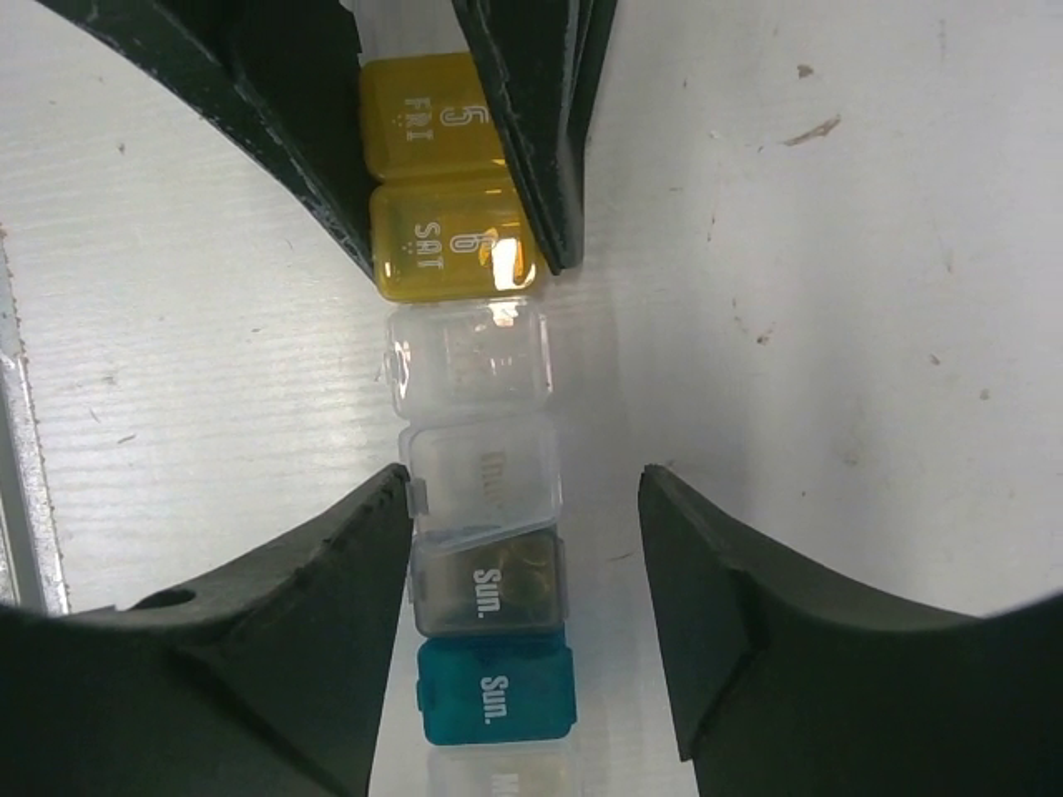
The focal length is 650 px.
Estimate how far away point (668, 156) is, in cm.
17.5
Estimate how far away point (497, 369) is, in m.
0.164
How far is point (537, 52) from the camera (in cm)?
11.1
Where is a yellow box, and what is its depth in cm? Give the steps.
Location: (426, 120)
Edge pixels: (425, 57), (436, 175)
Span in pixels = √((436 - 425)² + (175 - 57)²) = 119 px
True span ≈ 2.8 cm
Depth = focal length · true span / span in pixels = 650 · 2.8 / 119 = 15.3 cm
